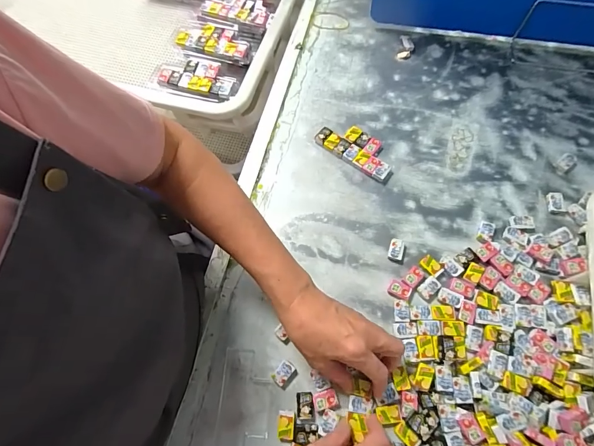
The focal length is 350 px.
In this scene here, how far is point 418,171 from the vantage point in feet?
1.634

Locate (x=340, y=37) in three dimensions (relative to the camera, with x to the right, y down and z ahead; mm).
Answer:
(76, -323, 610)

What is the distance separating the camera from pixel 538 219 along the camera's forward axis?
0.465 m

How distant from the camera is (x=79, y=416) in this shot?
23.2 cm

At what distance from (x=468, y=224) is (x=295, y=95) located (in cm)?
32.4

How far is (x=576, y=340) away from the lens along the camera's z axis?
0.377m

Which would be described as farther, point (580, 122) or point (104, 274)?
point (580, 122)

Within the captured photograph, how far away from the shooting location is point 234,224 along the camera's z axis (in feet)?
1.176

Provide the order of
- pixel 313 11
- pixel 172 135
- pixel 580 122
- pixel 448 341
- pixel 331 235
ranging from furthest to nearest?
pixel 313 11 > pixel 580 122 > pixel 331 235 > pixel 448 341 > pixel 172 135

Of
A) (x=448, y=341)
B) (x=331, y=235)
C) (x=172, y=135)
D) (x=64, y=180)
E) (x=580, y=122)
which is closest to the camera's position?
(x=64, y=180)

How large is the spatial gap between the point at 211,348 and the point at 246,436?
102 mm

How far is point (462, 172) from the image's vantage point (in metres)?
0.492

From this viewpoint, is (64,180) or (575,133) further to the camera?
(575,133)

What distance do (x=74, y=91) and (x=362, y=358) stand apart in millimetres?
328

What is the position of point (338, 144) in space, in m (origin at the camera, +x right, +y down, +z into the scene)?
(0.061, -0.115, 0.512)

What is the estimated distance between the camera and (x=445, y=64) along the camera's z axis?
571 mm

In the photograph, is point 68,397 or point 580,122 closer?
point 68,397

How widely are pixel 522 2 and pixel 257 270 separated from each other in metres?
0.623

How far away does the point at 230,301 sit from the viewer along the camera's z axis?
44.0cm

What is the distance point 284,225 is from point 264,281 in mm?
132

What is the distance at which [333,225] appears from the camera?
470 mm

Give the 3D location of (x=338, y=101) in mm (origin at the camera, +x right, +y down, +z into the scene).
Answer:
(66, -193, 554)

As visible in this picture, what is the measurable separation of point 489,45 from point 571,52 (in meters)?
0.124
